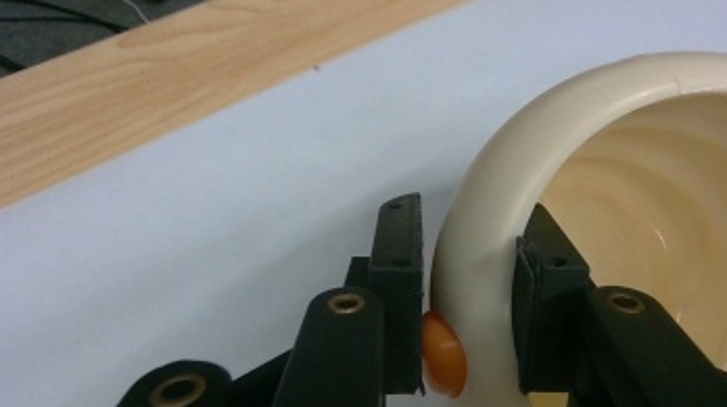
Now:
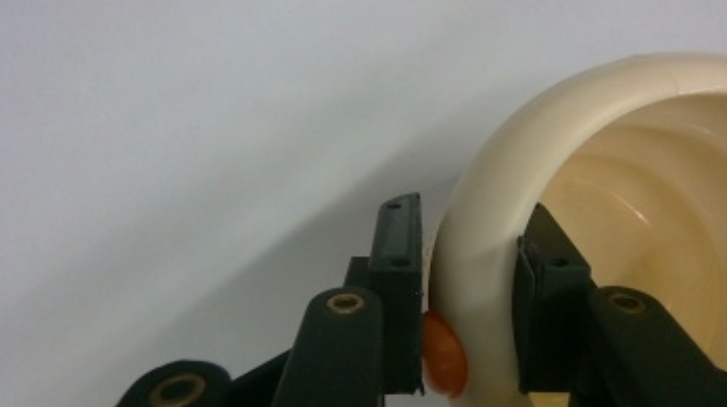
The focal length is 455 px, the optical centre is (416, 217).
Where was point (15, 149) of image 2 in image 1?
[48, 402]
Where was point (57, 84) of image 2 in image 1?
[113, 323]
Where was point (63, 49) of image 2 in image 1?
[130, 279]
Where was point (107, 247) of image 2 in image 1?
out of view
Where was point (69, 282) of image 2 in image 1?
out of view
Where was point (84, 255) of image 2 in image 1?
out of view
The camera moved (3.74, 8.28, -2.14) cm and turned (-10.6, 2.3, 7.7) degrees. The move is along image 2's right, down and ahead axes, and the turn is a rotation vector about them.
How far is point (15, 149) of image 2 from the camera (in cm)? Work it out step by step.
Match in image 1: (48, 402)
Lens distortion: small
Without the rotation = (48, 402) rotated by (10.6, -2.3, -7.7) degrees = (64, 360)
Parallax in y = 360 - 149 = 211 px
Pixels from centre = 360 - 217 = 143 px
Depth = (focal length × move down - pixels from centre × move ahead) / parallax = (455 × 8.28 - 143 × (-2.14)) / 211 = (3767.4 - (-306.02)) / 211 = 4073.42 / 211 = 19.3 cm
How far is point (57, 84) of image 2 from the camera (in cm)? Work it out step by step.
Match in image 1: (113, 323)
Lens distortion: small
Without the rotation = (113, 323) rotated by (10.6, -2.3, -7.7) degrees = (108, 279)
Parallax in y = 279 - 84 = 195 px
Pixels from centre = 279 - 217 = 62 px
Depth = (focal length × move down - pixels from centre × move ahead) / parallax = (455 × 8.28 - 62 × (-2.14)) / 195 = (3767.4 - (-132.68)) / 195 = 3900.08 / 195 = 20.0 cm
